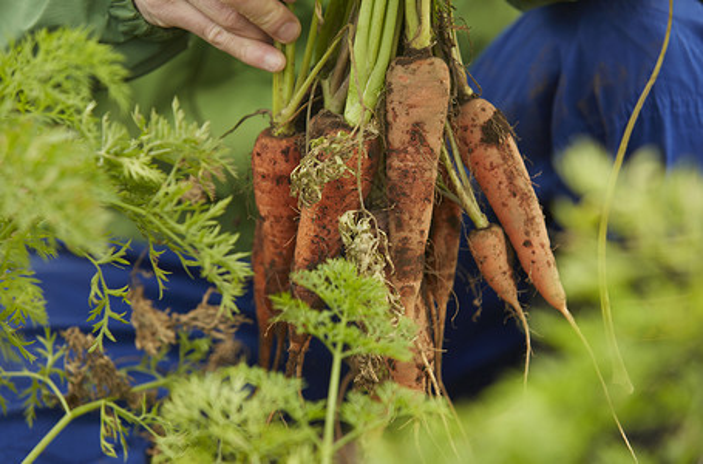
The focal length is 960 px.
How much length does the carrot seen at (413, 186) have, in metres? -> 0.172 metres
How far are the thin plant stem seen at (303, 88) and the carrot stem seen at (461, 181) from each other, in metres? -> 0.104 metres
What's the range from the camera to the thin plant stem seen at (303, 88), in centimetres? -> 50.6 centimetres
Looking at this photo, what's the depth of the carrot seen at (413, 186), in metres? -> 0.498 metres
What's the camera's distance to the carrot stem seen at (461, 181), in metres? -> 0.540 metres
